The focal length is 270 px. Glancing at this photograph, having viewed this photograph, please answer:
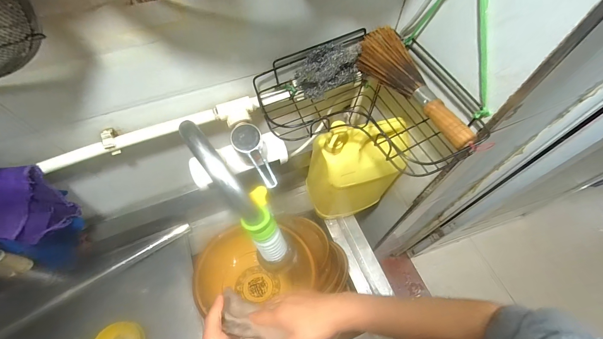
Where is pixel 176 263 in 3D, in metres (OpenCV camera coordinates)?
(-0.318, 0.238, 0.694)

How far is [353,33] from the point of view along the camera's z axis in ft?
1.53

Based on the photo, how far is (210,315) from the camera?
1.339 feet

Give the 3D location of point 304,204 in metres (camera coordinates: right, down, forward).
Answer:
(0.008, 0.093, 0.737)

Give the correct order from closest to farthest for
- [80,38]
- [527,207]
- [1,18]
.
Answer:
[1,18]
[80,38]
[527,207]

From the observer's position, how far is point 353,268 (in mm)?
666

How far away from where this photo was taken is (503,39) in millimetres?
328

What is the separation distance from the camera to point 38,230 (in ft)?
1.38

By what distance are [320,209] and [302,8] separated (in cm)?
44.8

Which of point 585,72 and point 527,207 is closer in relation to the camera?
point 585,72

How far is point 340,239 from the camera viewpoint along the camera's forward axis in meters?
0.70

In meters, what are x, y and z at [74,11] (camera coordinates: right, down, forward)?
(-0.246, -0.171, 0.295)

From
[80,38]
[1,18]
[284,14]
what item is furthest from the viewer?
[284,14]

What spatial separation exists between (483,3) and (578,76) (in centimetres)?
31.4

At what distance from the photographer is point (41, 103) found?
37.2cm

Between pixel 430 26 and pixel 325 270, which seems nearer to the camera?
pixel 430 26

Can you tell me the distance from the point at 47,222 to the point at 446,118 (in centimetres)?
61.9

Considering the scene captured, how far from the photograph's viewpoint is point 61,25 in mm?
303

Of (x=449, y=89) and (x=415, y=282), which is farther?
(x=415, y=282)

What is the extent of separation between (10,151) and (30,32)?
24.9cm

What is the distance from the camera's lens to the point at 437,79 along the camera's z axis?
0.44 meters

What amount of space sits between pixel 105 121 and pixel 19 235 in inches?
8.01

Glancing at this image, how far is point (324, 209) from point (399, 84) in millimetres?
361
